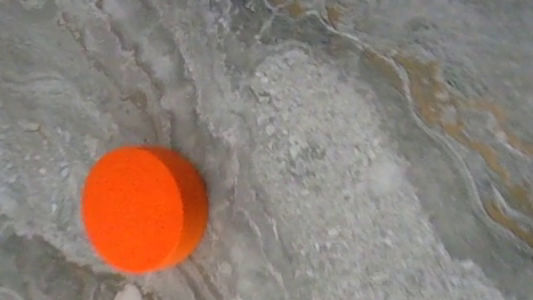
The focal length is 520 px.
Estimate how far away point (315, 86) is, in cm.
18.9
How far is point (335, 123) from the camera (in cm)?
18.7
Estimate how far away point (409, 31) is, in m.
0.173
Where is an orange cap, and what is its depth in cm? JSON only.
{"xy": [144, 208], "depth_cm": 20.2}
